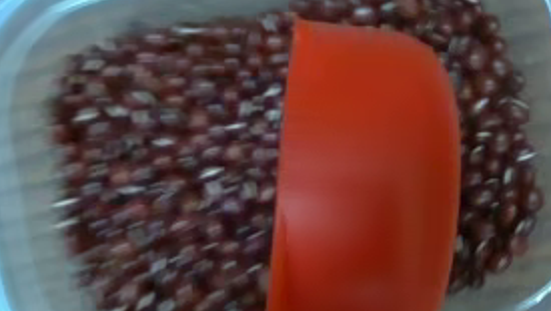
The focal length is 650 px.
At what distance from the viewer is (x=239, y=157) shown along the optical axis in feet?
0.635

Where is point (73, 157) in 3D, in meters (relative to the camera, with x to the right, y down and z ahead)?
(-0.058, 0.001, 0.187)

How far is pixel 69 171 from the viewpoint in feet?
0.613

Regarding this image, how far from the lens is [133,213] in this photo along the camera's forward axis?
0.187 m

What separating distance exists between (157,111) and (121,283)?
0.166 ft

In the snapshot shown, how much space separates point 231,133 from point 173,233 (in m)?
0.034

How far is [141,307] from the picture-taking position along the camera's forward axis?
18.3 cm

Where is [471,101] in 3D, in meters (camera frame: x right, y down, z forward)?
(0.055, -0.015, 0.183)

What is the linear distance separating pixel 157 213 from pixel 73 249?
2.6cm

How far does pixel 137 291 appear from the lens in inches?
7.24

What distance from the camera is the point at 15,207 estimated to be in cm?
16.7

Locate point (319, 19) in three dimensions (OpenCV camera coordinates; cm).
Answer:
(1.3, -4.0, 19.3)

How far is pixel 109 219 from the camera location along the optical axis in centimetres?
18.6

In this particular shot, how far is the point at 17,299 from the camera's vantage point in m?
0.159

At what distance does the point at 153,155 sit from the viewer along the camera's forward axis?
0.190m

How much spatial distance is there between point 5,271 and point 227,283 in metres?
0.060

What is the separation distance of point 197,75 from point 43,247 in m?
0.065
